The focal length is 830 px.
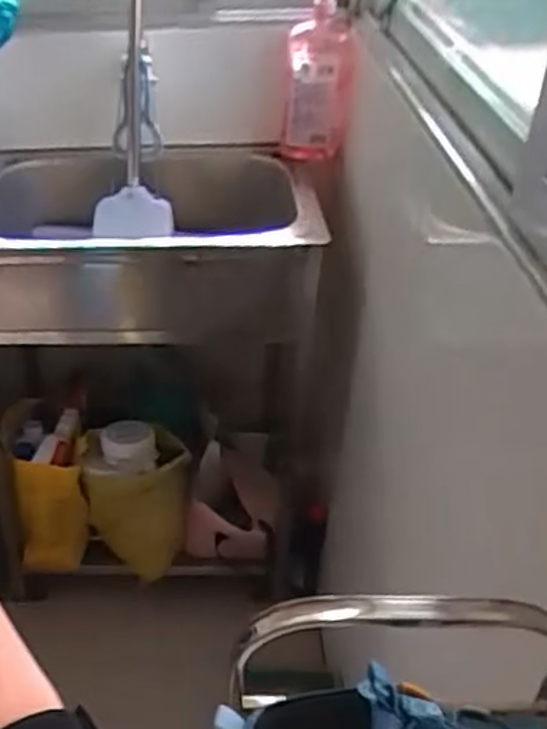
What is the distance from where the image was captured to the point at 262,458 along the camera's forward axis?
1.766m

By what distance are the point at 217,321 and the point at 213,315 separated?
0.018 m

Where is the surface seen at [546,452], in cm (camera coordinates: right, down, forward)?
(45.7, 16.2, 151.5)

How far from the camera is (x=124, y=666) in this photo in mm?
1670

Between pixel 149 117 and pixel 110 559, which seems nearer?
pixel 149 117

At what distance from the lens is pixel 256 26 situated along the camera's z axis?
144.5 centimetres

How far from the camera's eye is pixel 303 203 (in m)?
1.359

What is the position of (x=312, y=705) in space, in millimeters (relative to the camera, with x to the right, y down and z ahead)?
(25, 216, 509)

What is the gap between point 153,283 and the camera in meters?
1.302

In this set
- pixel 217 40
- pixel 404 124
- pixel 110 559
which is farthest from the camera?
pixel 110 559

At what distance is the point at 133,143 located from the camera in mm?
1483

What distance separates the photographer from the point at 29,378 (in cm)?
169.9

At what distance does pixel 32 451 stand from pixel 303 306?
0.615m

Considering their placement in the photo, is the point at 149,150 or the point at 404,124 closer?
the point at 404,124

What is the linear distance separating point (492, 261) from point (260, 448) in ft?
2.202

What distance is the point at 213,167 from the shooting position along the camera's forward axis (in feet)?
4.996

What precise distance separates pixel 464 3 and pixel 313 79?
0.261 metres

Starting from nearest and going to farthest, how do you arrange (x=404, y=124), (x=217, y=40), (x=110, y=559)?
1. (x=404, y=124)
2. (x=217, y=40)
3. (x=110, y=559)

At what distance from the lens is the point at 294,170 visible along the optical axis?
5.095ft

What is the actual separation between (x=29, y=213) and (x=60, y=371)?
33.7 centimetres

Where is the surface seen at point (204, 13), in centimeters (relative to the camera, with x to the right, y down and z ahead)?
(-12.2, -55.3, 143.9)

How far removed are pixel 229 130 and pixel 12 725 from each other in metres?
1.473
